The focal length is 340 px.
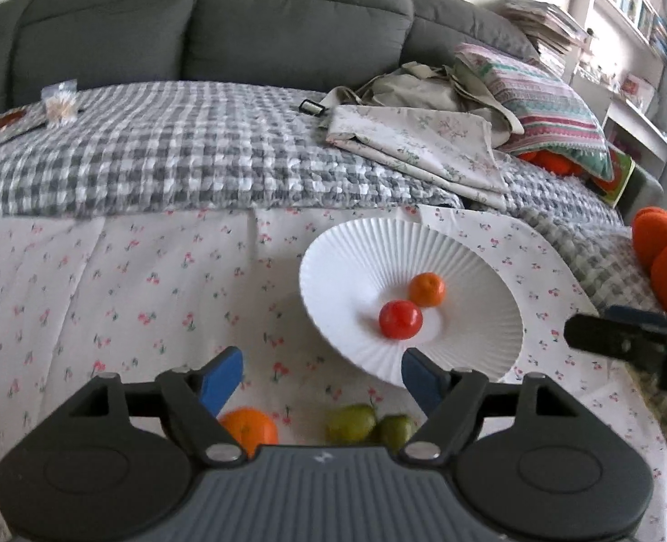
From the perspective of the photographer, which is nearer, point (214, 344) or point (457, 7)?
point (214, 344)

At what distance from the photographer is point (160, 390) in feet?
0.260

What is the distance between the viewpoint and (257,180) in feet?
1.309

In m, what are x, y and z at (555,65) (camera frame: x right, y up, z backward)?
(0.862, 0.788, -0.911)

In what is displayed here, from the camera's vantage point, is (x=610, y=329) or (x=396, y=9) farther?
(x=396, y=9)

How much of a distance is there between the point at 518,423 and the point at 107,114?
0.661 meters

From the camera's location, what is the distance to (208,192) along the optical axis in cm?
37.7

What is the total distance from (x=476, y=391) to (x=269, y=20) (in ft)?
2.990

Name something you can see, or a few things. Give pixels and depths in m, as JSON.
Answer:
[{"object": "tomato", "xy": [401, 319], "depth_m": 0.273}, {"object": "plate", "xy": [350, 259], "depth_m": 0.329}, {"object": "small orange", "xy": [427, 290], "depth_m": 0.312}]

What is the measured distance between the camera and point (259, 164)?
40.7cm

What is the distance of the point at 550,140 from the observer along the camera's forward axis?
549 millimetres

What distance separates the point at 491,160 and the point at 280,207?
0.388 m

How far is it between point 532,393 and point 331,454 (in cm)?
5.8

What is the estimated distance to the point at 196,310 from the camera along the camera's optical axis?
27.9 cm

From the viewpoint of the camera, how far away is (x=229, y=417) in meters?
0.187

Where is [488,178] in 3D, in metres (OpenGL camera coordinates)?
(0.254, 0.151, -0.499)

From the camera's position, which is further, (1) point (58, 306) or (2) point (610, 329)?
(1) point (58, 306)

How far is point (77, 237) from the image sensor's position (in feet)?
1.030
